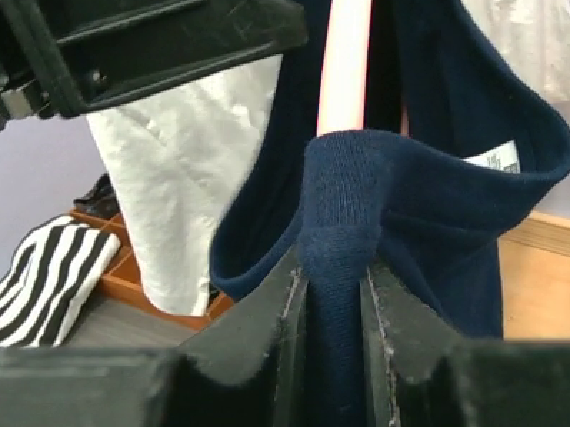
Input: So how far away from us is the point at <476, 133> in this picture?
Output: Maybe 0.208 m.
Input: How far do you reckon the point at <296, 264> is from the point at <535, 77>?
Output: I get 0.521 m.
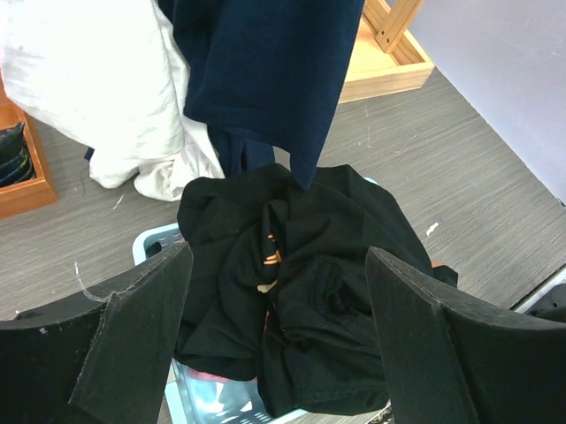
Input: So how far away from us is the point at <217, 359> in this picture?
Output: Maybe 0.323 m.
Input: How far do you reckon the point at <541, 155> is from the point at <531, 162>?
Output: I get 0.022 m.
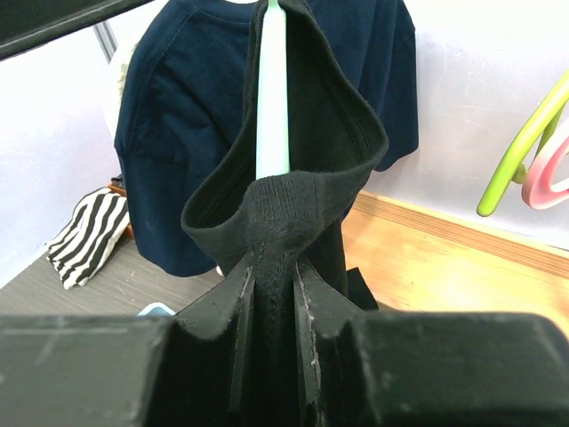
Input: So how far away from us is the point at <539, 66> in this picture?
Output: Maybe 0.503 m.
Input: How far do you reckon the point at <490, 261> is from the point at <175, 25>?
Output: I get 0.620 m.
